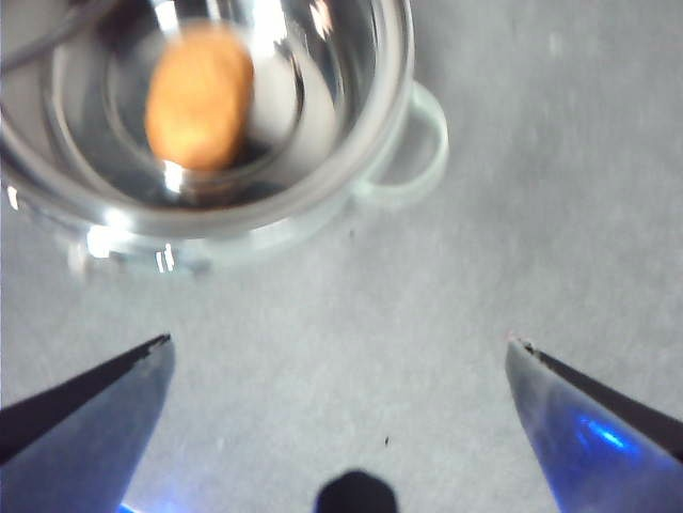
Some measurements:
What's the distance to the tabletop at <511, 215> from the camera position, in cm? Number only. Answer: 41.8
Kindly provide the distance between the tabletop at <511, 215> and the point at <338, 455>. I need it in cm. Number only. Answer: 24.6
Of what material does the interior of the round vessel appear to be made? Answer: The interior of the vessel appears to be made of shiny metal.
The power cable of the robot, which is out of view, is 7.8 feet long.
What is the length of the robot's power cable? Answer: The robot's power cable is 7.8 feet long.
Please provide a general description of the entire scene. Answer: A round vessel with a reflective interior and a pale looped handle stands on a grey surface at the upper left, partly outside the frame. A blurred, oblong orange object lies inside it. Two gripper fingers extend into view from the lower left and lower right, with blue light visible on or near them.
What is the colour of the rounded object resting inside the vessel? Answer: Orange.
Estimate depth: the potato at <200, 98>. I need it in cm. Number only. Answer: 29.4
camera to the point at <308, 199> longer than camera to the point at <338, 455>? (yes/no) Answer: no
